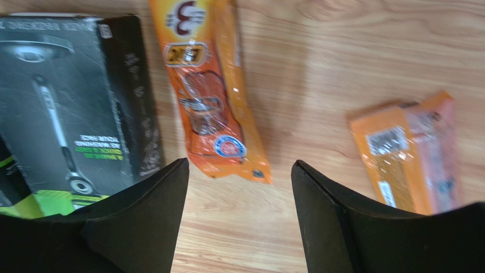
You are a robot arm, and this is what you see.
tool tip to the small orange packet @ column 196, row 27 along axis - 6 cm.
the small orange packet @ column 196, row 27 left or right of hand - Left.
